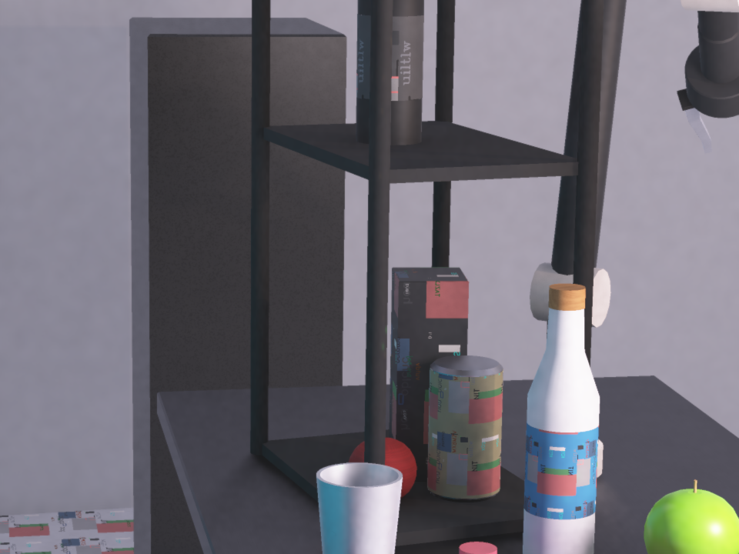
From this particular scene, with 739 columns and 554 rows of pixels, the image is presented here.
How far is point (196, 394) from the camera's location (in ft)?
7.214

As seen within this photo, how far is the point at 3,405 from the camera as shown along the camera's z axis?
4.072m

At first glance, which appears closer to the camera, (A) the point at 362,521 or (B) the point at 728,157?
(A) the point at 362,521

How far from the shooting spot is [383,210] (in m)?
1.634

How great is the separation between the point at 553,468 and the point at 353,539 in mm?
232

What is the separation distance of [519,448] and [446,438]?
244 millimetres

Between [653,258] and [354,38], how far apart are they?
0.835 meters

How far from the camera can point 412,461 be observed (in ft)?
5.825

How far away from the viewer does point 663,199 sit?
4348 mm

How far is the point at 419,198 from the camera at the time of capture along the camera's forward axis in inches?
165.70

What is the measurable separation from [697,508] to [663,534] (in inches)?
1.33

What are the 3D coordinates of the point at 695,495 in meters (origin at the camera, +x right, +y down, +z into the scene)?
(0.263, 0.176, 1.610)

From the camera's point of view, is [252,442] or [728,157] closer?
[252,442]

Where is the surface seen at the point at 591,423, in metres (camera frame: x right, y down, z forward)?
(0.184, 0.121, 1.649)

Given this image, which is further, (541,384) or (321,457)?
(321,457)

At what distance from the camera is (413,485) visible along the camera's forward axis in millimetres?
1840

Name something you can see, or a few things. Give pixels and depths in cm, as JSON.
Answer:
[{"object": "bottle", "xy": [562, 435], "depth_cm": 164.1}]

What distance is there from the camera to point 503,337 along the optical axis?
431.7 centimetres
